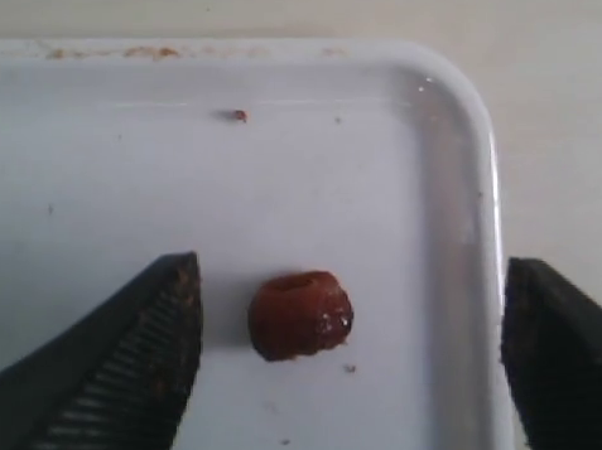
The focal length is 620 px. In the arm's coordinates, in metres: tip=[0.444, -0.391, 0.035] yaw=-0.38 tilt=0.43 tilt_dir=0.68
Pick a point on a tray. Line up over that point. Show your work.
Tray: at (104, 154)
Where the gripper would land: (318, 254)
Offset right in the image ≈ -0.055 m
Offset up in the image ≈ 0.028 m
Image right, in the arm's axes = (cos(yaw), sin(yaw)) = (cos(-0.38), sin(-0.38)) = (0.929, -0.371)
Image up, in the arm's axes = (-sin(yaw), cos(yaw)) = (0.371, 0.929)
Move = offset right × image right + offset up × image up = -0.055 × (0.929, -0.371) + 0.028 × (0.371, 0.929) = (-0.041, 0.046) m
Target = tip + move = (0.444, -0.391) + (-0.041, 0.046) = (0.403, -0.345) m
Length of the move = √((-0.041)² + 0.046²) = 0.062 m
Already lined up (within 0.02 m)? 0.062 ≥ 0.02, so no
